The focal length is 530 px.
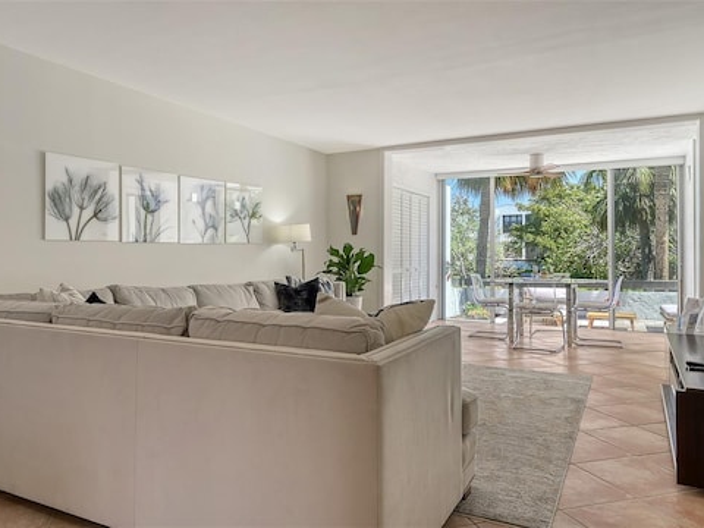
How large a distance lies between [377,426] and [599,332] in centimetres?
681

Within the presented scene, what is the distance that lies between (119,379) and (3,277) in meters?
1.99

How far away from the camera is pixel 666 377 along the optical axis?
4.66 meters

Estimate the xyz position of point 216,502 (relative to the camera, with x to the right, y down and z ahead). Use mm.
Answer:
(-429, 752, 1647)

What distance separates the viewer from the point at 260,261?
5.79 metres

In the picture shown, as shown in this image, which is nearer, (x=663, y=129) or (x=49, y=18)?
(x=49, y=18)

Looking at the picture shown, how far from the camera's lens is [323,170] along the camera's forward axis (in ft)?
23.1

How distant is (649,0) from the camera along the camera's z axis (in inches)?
113

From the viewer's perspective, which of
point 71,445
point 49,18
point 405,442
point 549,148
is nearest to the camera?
point 405,442

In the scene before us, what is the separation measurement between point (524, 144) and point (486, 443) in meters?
4.30

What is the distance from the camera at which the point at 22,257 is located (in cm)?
337

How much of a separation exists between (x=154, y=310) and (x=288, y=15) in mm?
1854

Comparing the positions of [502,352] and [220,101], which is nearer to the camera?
[220,101]

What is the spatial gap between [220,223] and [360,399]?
405 cm

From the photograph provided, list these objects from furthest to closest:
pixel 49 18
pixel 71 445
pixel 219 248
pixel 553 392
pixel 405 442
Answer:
pixel 219 248, pixel 553 392, pixel 49 18, pixel 71 445, pixel 405 442

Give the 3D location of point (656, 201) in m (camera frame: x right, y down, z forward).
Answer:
(4.15, -0.85, 7.36)

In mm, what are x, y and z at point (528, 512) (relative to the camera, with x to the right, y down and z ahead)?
(721, 1018, 2184)

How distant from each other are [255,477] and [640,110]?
16.7 ft

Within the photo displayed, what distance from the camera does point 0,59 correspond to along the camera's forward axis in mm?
3260

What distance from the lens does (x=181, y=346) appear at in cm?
173

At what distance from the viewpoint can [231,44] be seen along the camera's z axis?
3.31 m

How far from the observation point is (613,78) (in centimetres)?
414

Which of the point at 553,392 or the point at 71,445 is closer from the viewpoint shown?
the point at 71,445
